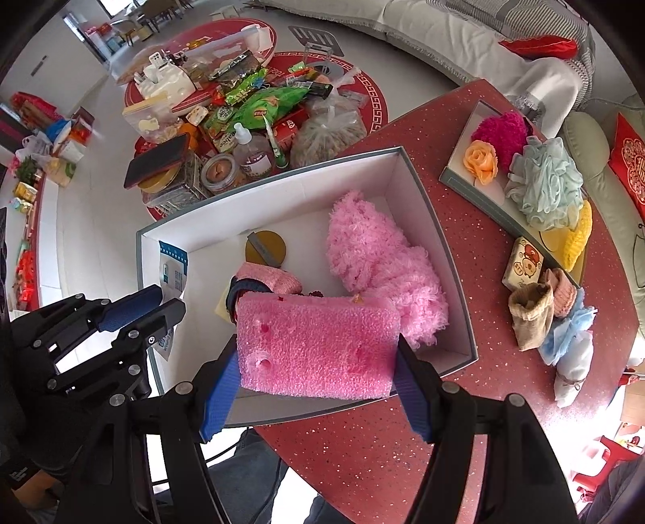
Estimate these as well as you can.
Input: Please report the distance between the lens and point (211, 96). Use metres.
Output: 0.524 metres
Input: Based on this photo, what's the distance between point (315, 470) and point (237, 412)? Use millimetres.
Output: 144 millimetres
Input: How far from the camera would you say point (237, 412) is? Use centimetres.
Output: 20.8 centimetres
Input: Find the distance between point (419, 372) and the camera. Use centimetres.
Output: 8.2 centimetres
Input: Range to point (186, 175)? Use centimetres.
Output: 40.1 centimetres
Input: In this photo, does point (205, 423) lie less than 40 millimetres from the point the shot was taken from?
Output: no
